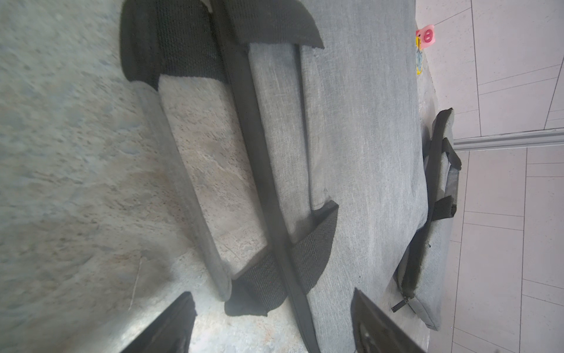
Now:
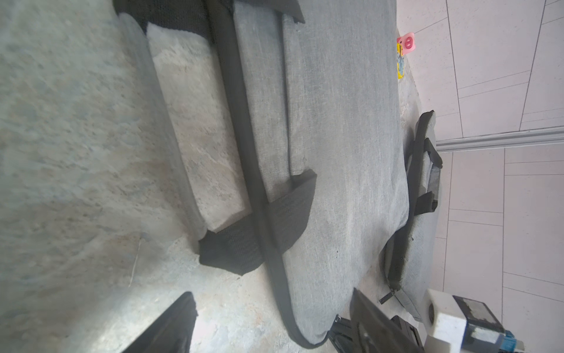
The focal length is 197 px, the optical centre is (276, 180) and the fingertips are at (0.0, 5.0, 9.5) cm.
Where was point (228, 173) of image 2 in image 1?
[236, 181]
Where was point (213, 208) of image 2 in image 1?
[220, 220]
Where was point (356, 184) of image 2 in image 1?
[377, 203]
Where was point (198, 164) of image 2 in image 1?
[205, 173]
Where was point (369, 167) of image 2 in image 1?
[389, 181]
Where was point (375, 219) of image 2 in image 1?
[395, 232]
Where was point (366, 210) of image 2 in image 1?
[387, 226]
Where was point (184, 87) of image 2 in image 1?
[189, 87]
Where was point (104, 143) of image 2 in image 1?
[100, 153]
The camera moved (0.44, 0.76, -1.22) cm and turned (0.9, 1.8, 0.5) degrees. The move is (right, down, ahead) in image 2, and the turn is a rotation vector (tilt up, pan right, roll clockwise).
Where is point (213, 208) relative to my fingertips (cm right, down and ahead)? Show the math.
Same point in image 1: (220, 220)
Lens distortion: small
Corrected for the turn = (220, 220) rotated by (-0.9, -1.8, -0.5) degrees = (213, 224)
Shift in y = 224 − 208 = 16 px
Pixels from centre = 224 − 180 = 44 px
Depth = (focal length × move down − pixels from centre × move ahead) / shift = (197 × 0.76 − 44 × (-1.22)) / 16 = (149.72 − (-53.68)) / 16 = 203.4 / 16 = 12.7 cm
Right of the camera = (x − centre x) × depth / focal length = (213 − 276) × 12.7 / 197 = -4.1 cm
Down from the camera = (y − centre y) × depth / focal length = (208 − 180) × 12.7 / 197 = 1.8 cm
From the fingertips = (right, down, depth) − fingertips = (-4.1, 1.8, 12.7) − (0.0, 5.0, 9.5) = (-4.1, -3.2, 3.2) cm
Is that point where the fingertips would close? no
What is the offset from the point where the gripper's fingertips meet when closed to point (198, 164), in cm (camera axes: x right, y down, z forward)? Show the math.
Same point in image 1: (205, 173)
Lens distortion: small
Corrected for the turn = (205, 173) rotated by (-0.9, -1.8, -0.5) degrees = (198, 177)
Shift in y = 177 − 164 = 13 px
Pixels from centre = 177 − 180 = -3 px
Depth = (focal length × move down − pixels from centre × move ahead) / shift = (197 × 0.76 − (-3) × (-1.22)) / 13 = (149.72 − 3.66) / 13 = 146.06 / 13 = 11.2 cm
Right of the camera = (x − centre x) × depth / focal length = (198 − 276) × 11.2 / 197 = -4.4 cm
Down from the camera = (y − centre y) × depth / focal length = (164 − 180) × 11.2 / 197 = -0.9 cm
From the fingertips = (right, down, depth) − fingertips = (-4.4, -0.9, 11.2) − (0.0, 5.0, 9.5) = (-4.4, -5.9, 1.7) cm
Is that point where the fingertips would close? no
